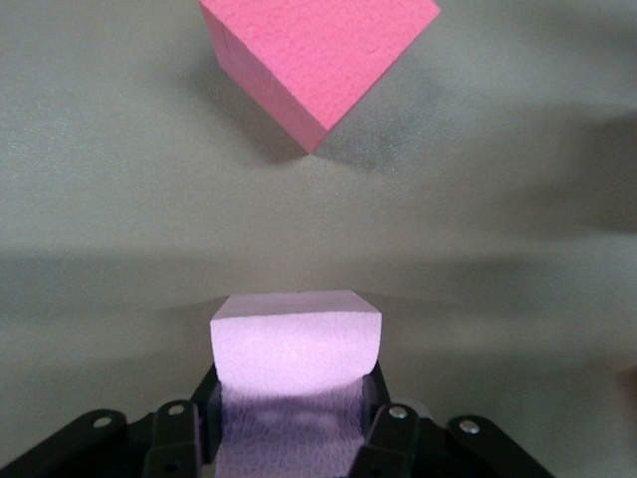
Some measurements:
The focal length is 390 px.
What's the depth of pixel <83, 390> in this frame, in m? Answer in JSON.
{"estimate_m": 0.184}
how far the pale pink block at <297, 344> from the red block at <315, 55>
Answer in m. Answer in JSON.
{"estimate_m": 0.099}
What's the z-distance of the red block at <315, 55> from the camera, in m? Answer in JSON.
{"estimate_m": 0.131}
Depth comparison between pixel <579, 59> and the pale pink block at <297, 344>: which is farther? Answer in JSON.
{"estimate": "pixel <579, 59>"}
